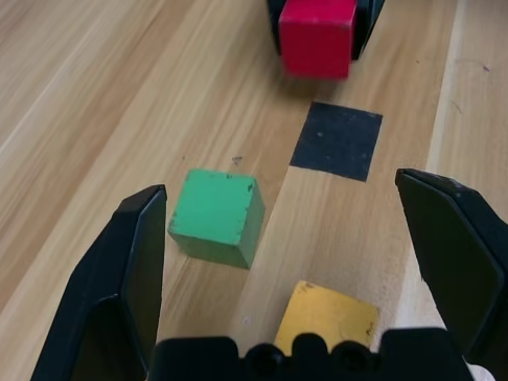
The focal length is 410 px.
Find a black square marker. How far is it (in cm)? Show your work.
Pixel: (340, 135)
Edge pixels: (301, 132), (373, 149)
Size in the image = √((373 - 301)² + (149 - 132)²) = 74 px
True size ≈ 4.7 cm
Depth = focal length · true size / size in the image = 410 · 4.7 / 74 = 26.0 cm
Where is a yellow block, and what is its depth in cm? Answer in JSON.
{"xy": [321, 311], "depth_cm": 18.6}
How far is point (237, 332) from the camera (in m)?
0.223
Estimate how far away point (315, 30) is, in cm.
22.3
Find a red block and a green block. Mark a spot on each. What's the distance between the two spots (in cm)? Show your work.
Red block: at (319, 10), depth ≈ 22.3 cm
Green block: at (218, 214), depth ≈ 21.1 cm
Offset in the image plane ≈ 12.1 cm
Depth offset = 22.3 - 21.1 = 1.2 cm
Total distance = √(offset in the image plane² + depth offset²) = √(12.1² + 1.2²) = 12.2 cm
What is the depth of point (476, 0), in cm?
30.3
